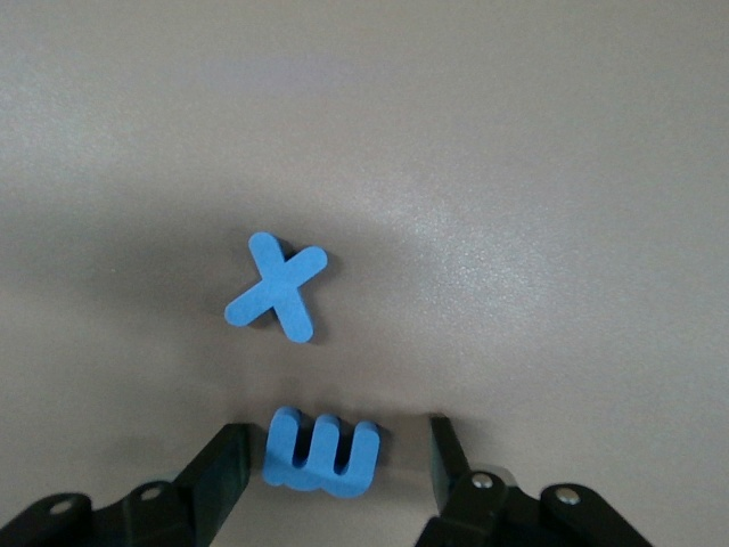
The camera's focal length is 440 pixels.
Compute the depth of the spot at 366,97 in camera coordinates. [centimetres]
14.9 cm

Determine whether the spot at 466,203 is located at a distance greater than 20 cm from the camera.
No

Taking depth into account, what's the distance between the spot at 24,218 and the spot at 174,357? [centimetres]
6.7 cm

